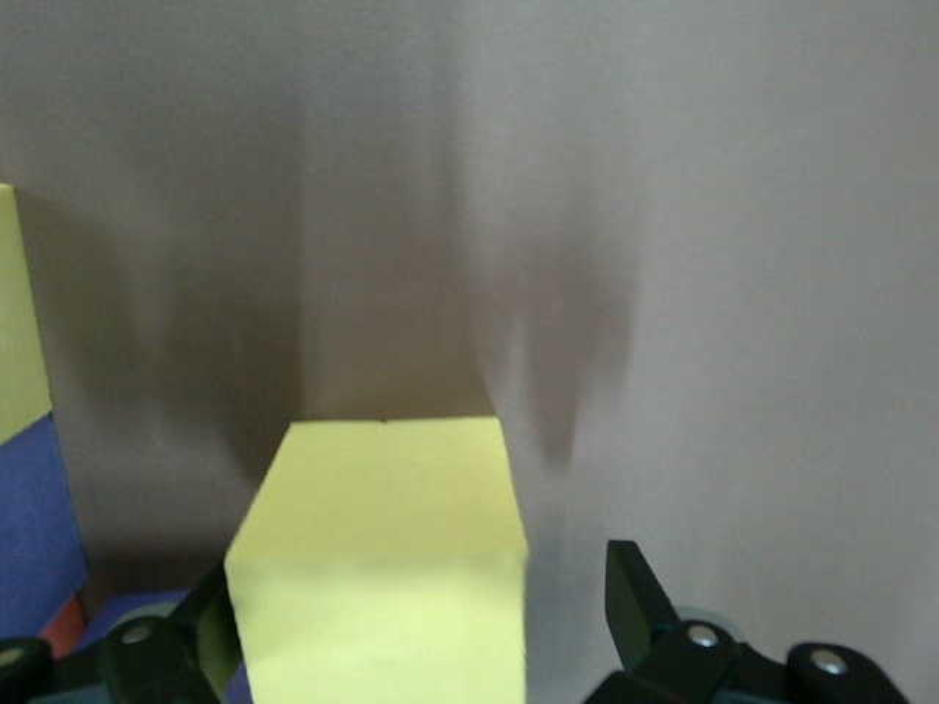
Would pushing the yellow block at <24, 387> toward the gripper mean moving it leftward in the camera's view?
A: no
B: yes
A
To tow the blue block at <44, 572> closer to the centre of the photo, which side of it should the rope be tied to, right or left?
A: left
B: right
B
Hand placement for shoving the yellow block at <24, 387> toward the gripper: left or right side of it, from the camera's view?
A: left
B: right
A
